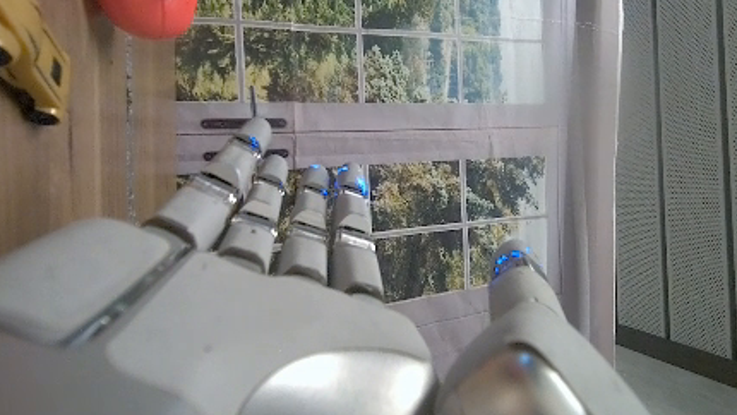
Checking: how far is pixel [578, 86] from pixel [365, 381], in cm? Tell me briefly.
The real-world distance between pixel [578, 86] and pixel [365, 381] is approximately 73.9 cm.
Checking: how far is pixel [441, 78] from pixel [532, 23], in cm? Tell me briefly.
The real-world distance between pixel [441, 78] and pixel [532, 23] is approximately 18.9 cm.
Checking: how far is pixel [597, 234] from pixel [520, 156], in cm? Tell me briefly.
The real-world distance between pixel [597, 234] and pixel [520, 156] is approximately 19.8 cm.
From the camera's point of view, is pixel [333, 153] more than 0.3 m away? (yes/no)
Yes.
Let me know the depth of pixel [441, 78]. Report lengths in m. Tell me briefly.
The camera sees pixel [441, 78] at a depth of 0.616 m.
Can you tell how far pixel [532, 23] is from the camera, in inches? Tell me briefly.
Pixel [532, 23] sits 25.2 in from the camera.
